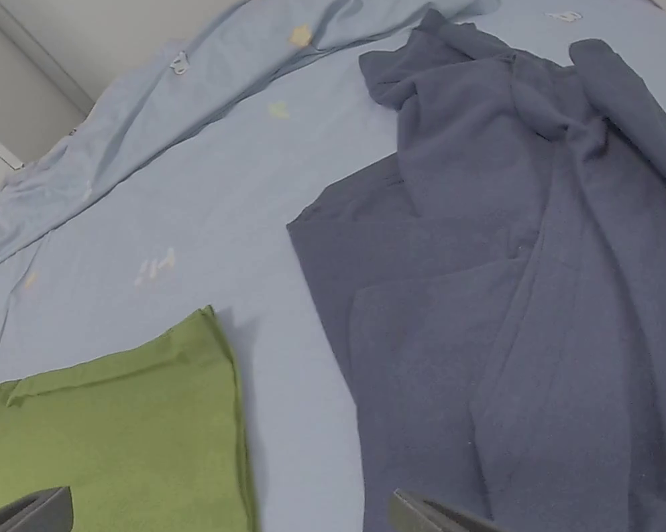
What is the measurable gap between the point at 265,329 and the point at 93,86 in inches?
63.92

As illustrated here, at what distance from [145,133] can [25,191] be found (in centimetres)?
34.0

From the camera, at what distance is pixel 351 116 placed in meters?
0.34

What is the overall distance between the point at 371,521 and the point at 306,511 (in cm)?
3.4

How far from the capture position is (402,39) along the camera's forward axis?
40.9cm

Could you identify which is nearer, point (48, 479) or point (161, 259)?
point (48, 479)

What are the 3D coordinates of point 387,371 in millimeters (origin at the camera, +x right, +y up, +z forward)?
(30, -54, 181)

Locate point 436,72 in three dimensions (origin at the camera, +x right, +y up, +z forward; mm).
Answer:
(89, 155, 276)

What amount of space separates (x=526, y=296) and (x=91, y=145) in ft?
2.04

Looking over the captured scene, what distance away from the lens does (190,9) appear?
3.663ft

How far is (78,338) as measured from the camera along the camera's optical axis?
27.9 centimetres

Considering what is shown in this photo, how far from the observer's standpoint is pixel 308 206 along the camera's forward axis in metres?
0.28

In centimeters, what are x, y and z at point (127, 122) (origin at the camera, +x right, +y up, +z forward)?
(-30.6, 24.1, 47.2)

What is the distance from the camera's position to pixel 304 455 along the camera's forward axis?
6.60 inches

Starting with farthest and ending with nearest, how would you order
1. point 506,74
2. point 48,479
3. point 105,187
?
point 105,187 → point 506,74 → point 48,479

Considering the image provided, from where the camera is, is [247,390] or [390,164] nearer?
[247,390]

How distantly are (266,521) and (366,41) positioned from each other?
52.1 centimetres

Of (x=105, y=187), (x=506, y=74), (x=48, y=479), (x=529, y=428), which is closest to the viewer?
(x=529, y=428)

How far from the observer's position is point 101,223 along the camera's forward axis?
404mm

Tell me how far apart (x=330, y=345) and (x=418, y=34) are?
0.37 meters

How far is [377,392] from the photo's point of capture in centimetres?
17.6

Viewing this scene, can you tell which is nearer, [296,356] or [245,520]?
[245,520]

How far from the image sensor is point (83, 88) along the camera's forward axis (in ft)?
3.95
